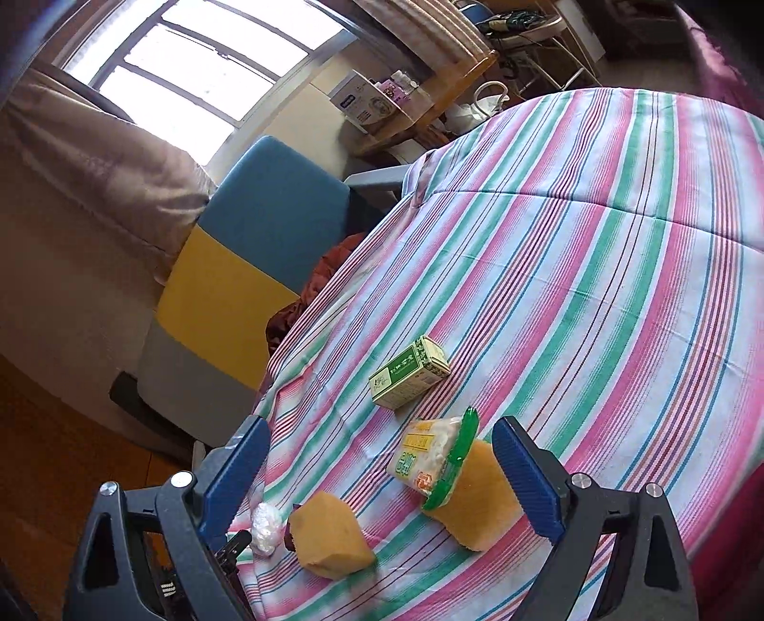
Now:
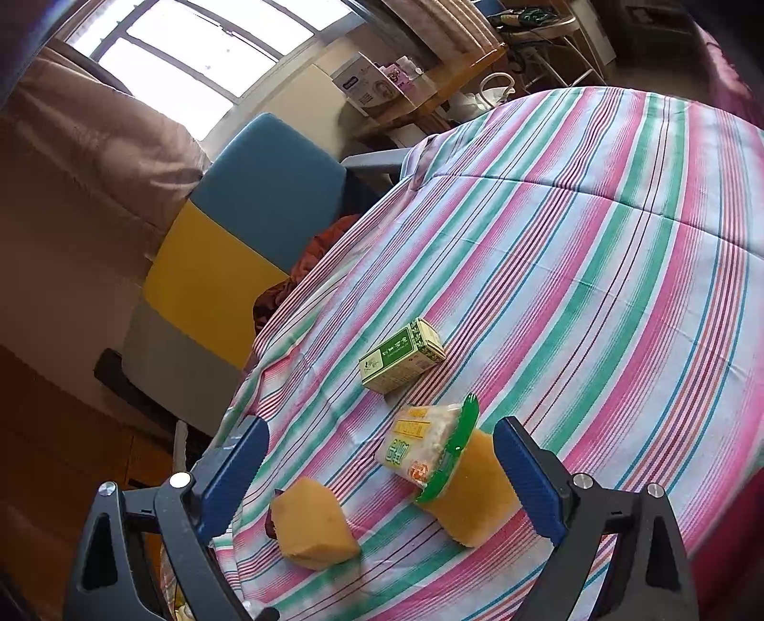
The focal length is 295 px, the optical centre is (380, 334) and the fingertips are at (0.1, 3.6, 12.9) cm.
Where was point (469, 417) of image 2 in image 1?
[469, 429]
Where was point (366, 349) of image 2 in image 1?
[376, 368]
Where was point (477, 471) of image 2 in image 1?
[480, 479]
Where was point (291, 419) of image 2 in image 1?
[307, 437]
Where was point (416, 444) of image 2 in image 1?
[422, 456]
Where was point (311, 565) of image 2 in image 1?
[328, 574]
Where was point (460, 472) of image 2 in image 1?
[462, 480]
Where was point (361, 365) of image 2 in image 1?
[371, 383]
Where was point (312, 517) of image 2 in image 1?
[329, 529]
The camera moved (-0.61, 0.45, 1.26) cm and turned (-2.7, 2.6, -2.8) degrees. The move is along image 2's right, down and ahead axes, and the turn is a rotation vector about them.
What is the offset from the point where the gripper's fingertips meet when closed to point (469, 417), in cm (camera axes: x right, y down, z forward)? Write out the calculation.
Same point in image 1: (469, 429)
Lens distortion: small
Without the rotation = (469, 429) rotated by (2.7, -2.6, 2.8) degrees = (449, 417)
Shift in x = 449 - 469 = -20 px
Pixels from centre = 449 - 380 = 69 px
Depth = (focal length × move right - pixels from centre × move ahead) / shift = (295 × (-0.61) - 69 × 1.26) / (-20) = (-179.95 - 86.94) / (-20) = -266.89 / (-20) = 13.3 cm
Right of the camera ≈ 4.3 cm
Down from the camera ≈ 4.0 cm
From the fingertips = (right, down, depth) - fingertips = (4.3, 4.0, 13.3) - (0.1, 3.6, 12.9) = (4.2, 0.4, 0.4) cm
Is that point where the fingertips would close? maybe
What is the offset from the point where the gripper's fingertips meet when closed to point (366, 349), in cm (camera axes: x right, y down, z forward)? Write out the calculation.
Same point in image 1: (376, 368)
Lens distortion: small
Without the rotation = (376, 368) rotated by (2.7, -2.6, 2.8) degrees = (361, 353)
Shift in x = 361 - 366 = -5 px, too small to triangulate
Depth by eye ≈ 31.5 cm
Right of the camera = (x - centre x) × depth / focal length = (366 - 380) × 31.5 / 295 = -1.5 cm
Down from the camera = (y - centre y) × depth / focal length = (349 - 334) × 31.5 / 295 = 1.6 cm
From the fingertips = (right, down, depth) - fingertips = (-1.5, 1.6, 31.5) - (0.1, 3.6, 12.9) = (-1.6, -2.0, 18.6) cm
Is that point where the fingertips would close? no
